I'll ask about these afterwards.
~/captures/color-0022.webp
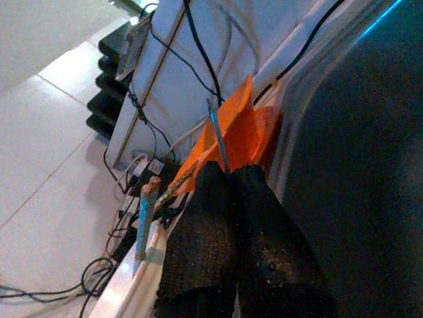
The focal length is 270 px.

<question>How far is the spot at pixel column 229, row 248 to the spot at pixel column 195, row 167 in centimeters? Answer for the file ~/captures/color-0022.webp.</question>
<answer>23.7 centimeters</answer>
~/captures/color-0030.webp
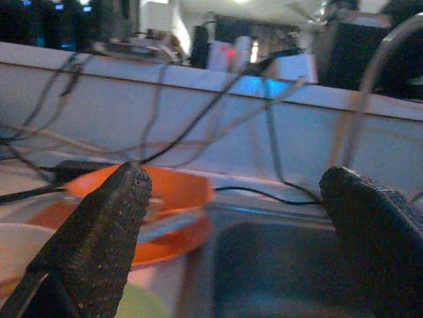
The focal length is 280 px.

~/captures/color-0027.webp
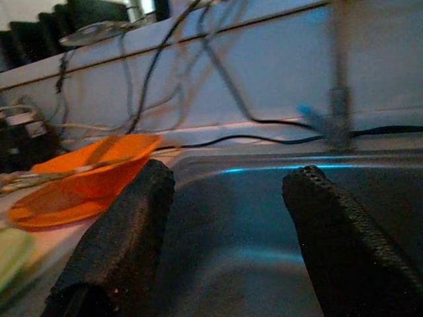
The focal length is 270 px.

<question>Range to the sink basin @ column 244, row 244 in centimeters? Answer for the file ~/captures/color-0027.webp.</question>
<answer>42.8 centimeters</answer>
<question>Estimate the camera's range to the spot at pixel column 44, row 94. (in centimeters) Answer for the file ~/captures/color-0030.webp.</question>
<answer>51.5 centimeters</answer>
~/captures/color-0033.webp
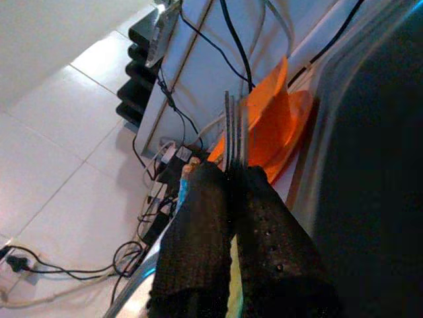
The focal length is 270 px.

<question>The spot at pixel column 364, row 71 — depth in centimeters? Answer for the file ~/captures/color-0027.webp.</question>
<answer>36.6 centimeters</answer>
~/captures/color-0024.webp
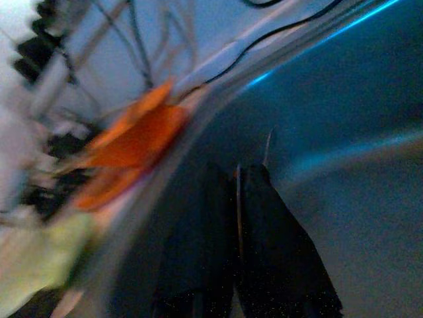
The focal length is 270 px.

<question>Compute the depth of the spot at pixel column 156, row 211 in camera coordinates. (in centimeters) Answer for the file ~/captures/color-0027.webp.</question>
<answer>7.7 centimeters</answer>
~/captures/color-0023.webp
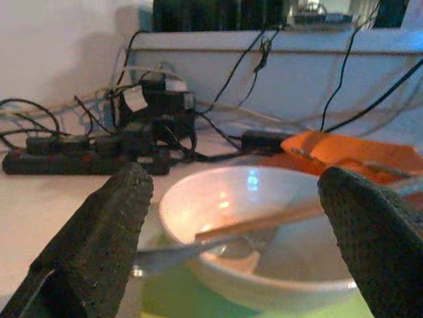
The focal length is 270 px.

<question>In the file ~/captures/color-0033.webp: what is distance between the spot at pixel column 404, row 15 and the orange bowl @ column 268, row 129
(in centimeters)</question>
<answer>17.5 centimeters</answer>
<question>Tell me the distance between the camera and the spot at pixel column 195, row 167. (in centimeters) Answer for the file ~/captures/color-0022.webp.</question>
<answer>29.6 centimeters</answer>
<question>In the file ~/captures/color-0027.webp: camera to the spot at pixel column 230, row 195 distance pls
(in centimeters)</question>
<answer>41.1 centimeters</answer>
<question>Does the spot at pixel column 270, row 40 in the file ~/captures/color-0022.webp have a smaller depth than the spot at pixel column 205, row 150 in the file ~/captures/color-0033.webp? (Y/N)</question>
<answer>Y</answer>
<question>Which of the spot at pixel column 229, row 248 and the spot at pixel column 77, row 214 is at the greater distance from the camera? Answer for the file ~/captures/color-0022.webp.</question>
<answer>The spot at pixel column 77, row 214</answer>
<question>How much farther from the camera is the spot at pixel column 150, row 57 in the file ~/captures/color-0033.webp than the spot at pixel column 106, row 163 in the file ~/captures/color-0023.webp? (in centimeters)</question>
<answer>8.2 centimeters</answer>
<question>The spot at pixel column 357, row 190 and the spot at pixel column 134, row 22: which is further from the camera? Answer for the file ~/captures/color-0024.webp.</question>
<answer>The spot at pixel column 134, row 22</answer>
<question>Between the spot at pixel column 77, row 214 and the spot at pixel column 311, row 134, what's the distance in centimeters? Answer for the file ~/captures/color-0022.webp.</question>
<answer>71.7 centimeters</answer>
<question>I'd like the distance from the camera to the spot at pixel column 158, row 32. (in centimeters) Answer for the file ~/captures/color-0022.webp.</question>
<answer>45.0 centimeters</answer>
